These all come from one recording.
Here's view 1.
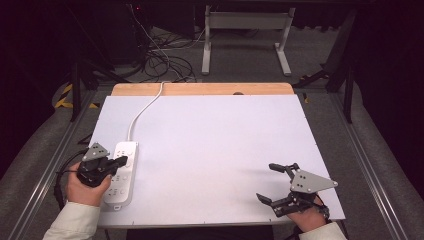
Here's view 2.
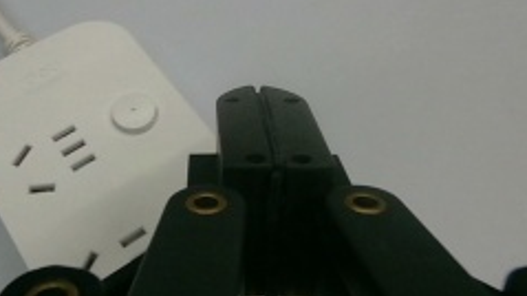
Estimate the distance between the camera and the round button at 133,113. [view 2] 6.1 inches.
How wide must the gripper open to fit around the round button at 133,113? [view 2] 0.6 inches.
